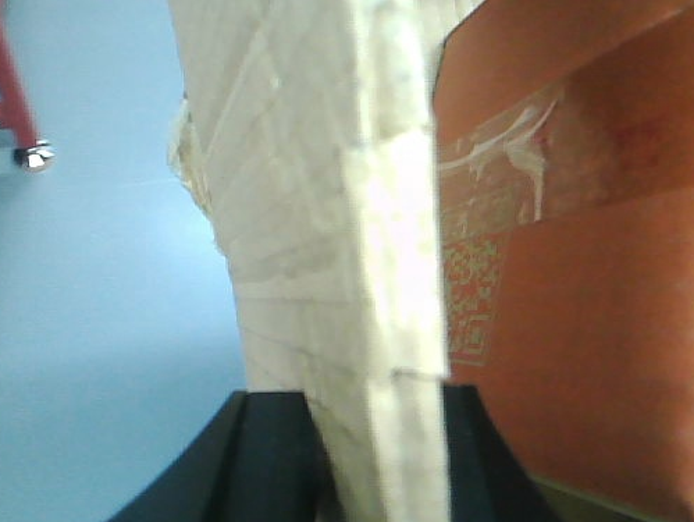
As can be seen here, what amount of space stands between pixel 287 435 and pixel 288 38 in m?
0.06

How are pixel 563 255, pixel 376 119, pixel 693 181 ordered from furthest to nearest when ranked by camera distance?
pixel 563 255, pixel 693 181, pixel 376 119

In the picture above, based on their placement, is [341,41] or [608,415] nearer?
[341,41]

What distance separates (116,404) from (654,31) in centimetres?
99.1

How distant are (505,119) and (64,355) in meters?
0.94

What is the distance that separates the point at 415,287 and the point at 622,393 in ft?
0.36

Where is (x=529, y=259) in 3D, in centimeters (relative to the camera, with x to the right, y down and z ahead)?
(5.6, -0.1, 21.4)

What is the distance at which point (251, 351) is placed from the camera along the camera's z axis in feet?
0.63

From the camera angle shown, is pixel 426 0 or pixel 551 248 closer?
pixel 551 248

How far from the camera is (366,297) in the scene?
0.08m

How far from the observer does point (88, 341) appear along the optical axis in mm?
1031

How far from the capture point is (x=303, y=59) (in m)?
0.09

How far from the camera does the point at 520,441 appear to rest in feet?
0.69

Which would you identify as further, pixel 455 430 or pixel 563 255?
pixel 563 255

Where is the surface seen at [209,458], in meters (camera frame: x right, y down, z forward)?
(-0.018, 0.025, 0.090)

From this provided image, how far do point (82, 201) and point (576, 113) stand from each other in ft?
3.13

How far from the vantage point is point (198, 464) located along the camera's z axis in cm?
8.9

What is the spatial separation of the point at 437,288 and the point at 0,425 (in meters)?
1.09

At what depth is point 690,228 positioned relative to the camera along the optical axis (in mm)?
154

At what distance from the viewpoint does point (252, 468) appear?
92mm

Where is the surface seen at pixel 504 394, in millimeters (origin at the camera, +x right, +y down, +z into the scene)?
(50, 42, 220)

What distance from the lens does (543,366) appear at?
0.20 metres

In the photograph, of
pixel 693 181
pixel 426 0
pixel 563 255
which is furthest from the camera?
pixel 426 0
